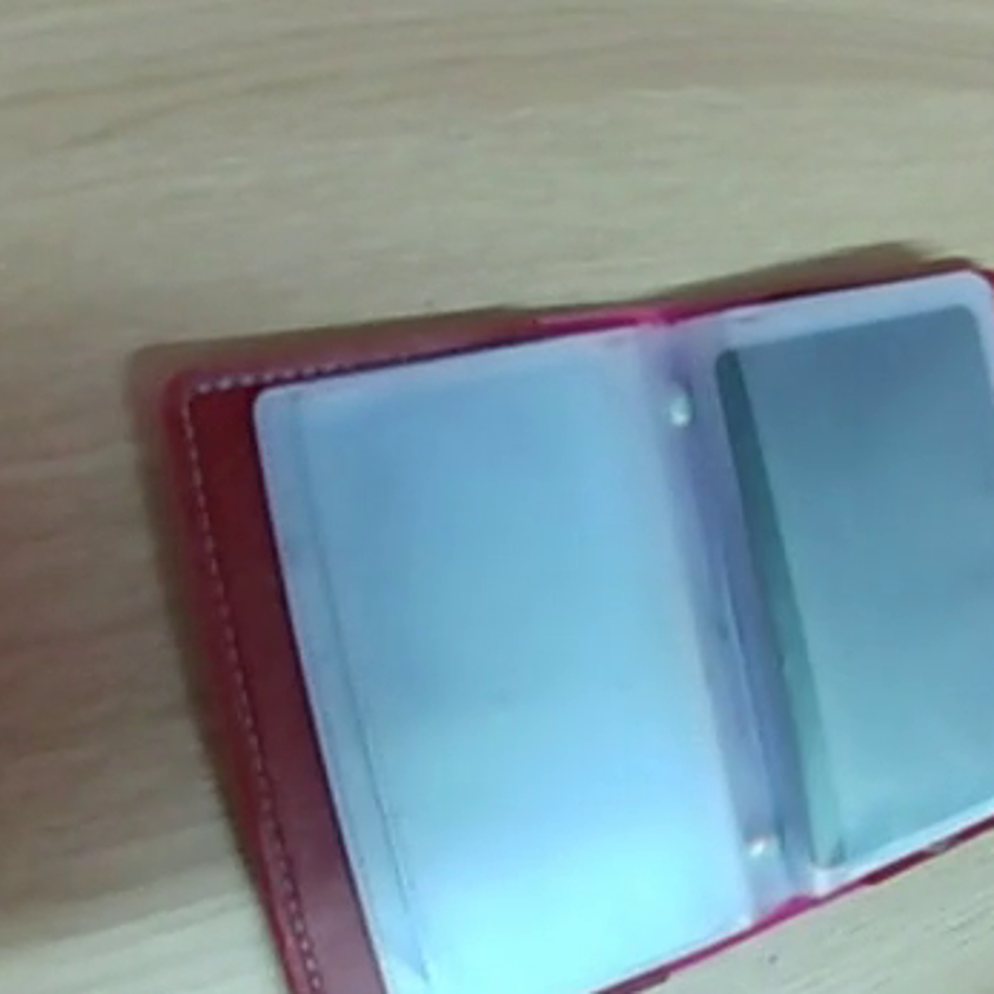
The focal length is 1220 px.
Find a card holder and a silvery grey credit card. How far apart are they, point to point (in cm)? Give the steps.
Card holder: at (264, 754), depth: about 15.4 cm
Silvery grey credit card: at (892, 568), depth: about 19.5 cm
Difference in the image plane: about 9.5 cm
Depth difference = 19.5 - 15.4 = 4.1 cm
Distance = sqrt(difference in the image plane^2 + depth difference^2) = sqrt(9.5^2 + 4.1^2) = 10.3 cm
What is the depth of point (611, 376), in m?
0.18
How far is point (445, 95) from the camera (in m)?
0.18
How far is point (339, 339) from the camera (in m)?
0.17
